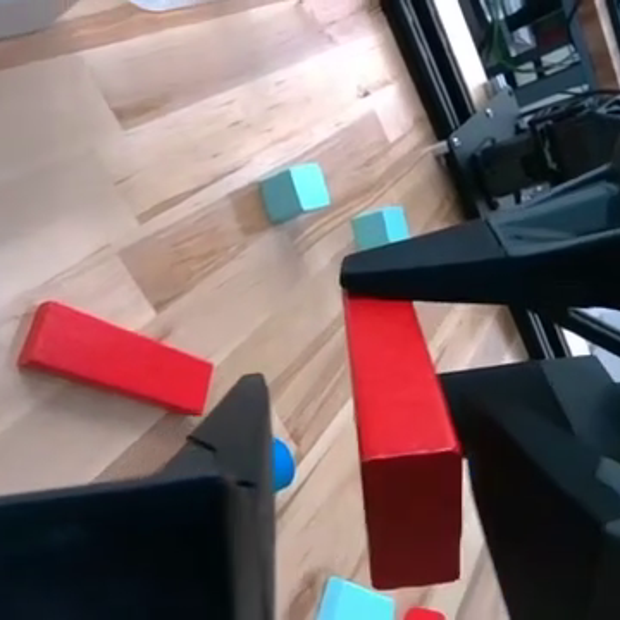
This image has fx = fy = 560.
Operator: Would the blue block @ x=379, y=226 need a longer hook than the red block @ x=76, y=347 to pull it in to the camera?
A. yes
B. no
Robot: A
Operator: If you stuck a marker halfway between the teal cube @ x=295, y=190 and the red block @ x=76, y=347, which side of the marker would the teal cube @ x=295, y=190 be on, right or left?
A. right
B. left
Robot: A
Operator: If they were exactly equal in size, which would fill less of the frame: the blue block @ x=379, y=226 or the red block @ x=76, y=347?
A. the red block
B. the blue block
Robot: B
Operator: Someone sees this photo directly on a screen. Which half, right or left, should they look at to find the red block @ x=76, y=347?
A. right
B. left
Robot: B
